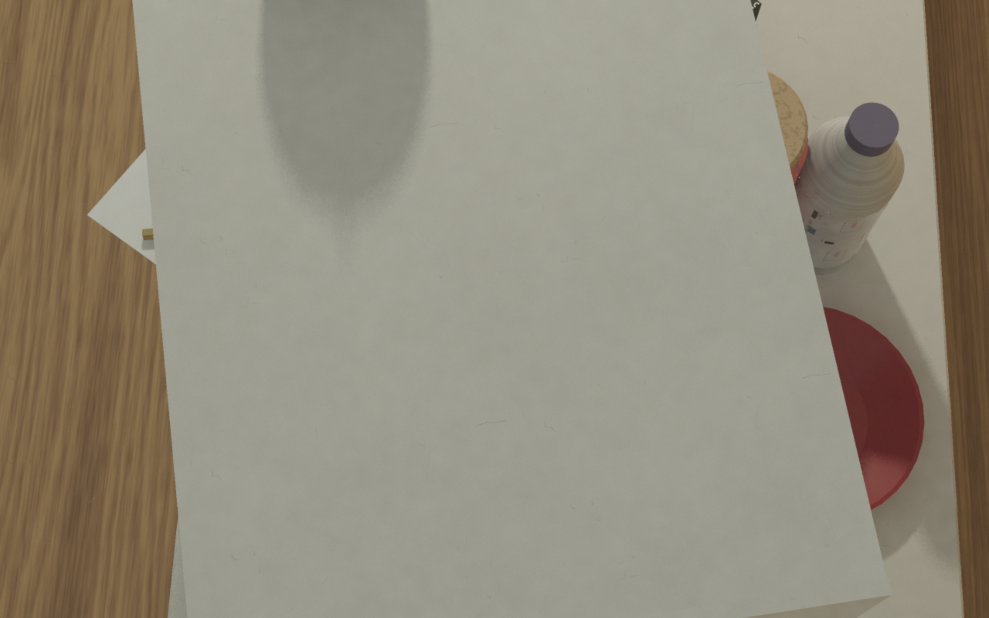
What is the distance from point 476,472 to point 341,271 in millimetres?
100

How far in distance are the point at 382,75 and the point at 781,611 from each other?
27.5 centimetres

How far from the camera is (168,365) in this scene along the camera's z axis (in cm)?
62.6

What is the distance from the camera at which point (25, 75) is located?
1835 millimetres

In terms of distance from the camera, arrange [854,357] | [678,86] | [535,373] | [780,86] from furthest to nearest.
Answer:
[854,357] > [780,86] > [678,86] > [535,373]

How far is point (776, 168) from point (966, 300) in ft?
3.250

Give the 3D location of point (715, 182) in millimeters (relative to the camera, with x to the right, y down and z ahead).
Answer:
(92, -53, 655)

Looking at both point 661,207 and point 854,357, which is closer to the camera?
point 661,207

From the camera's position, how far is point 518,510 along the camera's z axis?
60.8cm

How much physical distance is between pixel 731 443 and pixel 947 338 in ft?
3.578

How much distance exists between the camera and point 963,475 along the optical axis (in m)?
1.570

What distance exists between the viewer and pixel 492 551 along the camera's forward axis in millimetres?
603

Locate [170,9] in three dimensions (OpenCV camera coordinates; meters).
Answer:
(-0.140, -0.129, 0.679)

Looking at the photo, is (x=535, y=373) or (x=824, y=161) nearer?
(x=535, y=373)

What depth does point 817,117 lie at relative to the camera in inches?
44.80

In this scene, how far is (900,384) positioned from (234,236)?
1.843 ft

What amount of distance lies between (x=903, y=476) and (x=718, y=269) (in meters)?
0.441

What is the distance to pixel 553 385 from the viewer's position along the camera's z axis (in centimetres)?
62.5

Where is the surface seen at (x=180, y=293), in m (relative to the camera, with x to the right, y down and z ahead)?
(-0.127, -0.006, 0.636)

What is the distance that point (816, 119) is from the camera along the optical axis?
1.137 meters

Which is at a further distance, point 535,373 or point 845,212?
point 845,212

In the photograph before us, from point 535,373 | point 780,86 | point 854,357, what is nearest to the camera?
point 535,373

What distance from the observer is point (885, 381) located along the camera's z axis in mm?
1058
